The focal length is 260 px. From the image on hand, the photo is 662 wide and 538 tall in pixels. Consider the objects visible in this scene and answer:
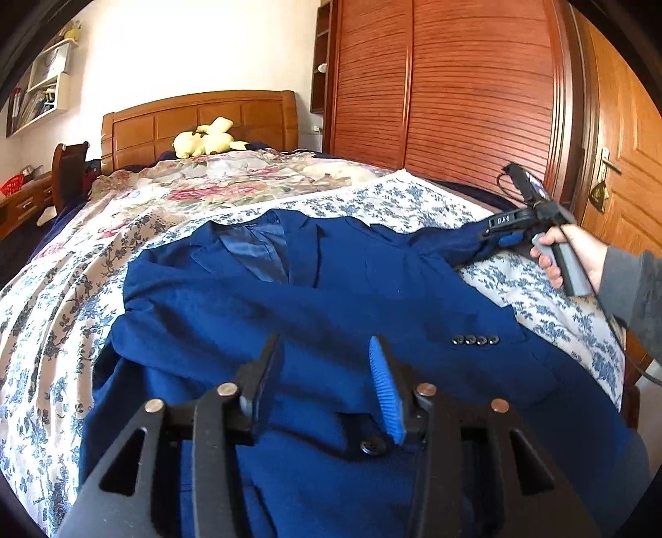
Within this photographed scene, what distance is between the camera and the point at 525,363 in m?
0.183

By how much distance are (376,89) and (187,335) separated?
4.578 feet

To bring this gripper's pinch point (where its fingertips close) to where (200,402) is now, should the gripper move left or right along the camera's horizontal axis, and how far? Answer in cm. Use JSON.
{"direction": "left", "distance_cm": 3.9}

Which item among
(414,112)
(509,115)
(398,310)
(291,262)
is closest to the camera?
(398,310)

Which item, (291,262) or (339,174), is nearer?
(291,262)

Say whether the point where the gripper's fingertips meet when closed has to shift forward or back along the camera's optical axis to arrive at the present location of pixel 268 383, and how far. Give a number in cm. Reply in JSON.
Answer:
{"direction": "back", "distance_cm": 4.9}

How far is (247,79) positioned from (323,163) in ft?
3.854

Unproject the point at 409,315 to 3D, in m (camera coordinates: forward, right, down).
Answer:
(0.265, 0.087, 0.044)

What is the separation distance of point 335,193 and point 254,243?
38.4 cm

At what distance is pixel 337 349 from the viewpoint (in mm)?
226

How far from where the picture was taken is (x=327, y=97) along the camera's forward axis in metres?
1.378

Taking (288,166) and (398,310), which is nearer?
(398,310)

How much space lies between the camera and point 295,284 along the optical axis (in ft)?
1.059

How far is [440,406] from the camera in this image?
66 mm

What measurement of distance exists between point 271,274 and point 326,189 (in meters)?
0.506

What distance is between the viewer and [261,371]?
0.081 meters

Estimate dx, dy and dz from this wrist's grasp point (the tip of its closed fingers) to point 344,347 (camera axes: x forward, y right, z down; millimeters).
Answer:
(98, 14, 32)

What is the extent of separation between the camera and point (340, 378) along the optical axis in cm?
17.7

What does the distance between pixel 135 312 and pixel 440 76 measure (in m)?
1.185

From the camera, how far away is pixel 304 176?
939 mm

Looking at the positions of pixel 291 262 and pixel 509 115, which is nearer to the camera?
pixel 291 262

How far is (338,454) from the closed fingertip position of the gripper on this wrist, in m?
0.075

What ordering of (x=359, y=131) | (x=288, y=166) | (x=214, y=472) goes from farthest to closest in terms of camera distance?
1. (x=359, y=131)
2. (x=288, y=166)
3. (x=214, y=472)

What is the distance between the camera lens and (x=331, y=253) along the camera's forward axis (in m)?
0.387

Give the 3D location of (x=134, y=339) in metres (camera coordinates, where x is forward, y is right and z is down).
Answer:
(0.187, -0.188, 0.062)

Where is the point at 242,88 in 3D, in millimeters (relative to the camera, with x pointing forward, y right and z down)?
(1409, -634, -1364)

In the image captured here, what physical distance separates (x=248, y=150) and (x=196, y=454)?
163.1cm
